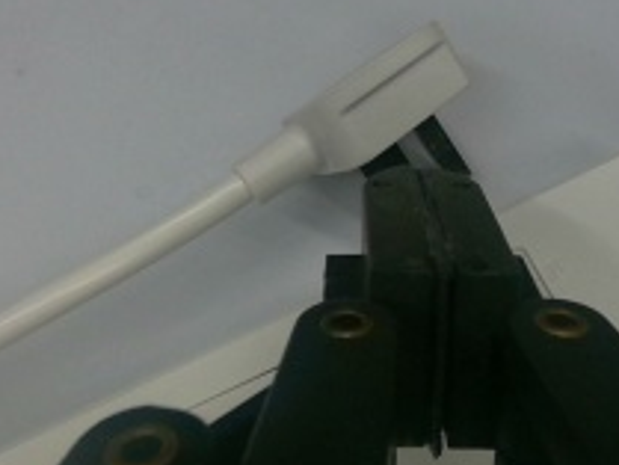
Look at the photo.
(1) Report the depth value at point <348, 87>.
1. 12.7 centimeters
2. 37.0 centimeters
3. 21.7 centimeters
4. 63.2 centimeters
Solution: 1
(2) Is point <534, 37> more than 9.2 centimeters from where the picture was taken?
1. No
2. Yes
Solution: 2
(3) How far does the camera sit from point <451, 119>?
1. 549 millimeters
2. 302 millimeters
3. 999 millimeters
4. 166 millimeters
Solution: 4
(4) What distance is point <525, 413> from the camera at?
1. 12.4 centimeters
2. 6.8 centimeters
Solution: 2
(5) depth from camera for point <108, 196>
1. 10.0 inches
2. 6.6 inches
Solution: 2
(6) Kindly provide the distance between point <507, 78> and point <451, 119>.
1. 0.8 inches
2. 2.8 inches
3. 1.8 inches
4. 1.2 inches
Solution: 1
